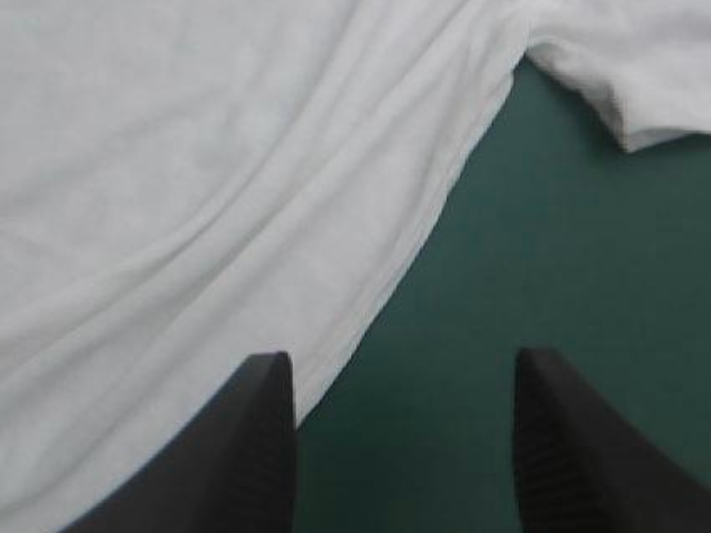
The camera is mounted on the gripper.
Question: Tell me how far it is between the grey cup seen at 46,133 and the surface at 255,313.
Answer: This photo doesn't show any grey cup.

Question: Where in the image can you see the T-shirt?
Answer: 156,132

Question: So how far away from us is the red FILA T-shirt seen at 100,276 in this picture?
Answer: There isn't a red FILA T-shirt in this view.

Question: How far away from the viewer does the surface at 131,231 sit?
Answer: 12.4 in

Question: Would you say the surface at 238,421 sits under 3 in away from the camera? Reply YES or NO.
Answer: NO

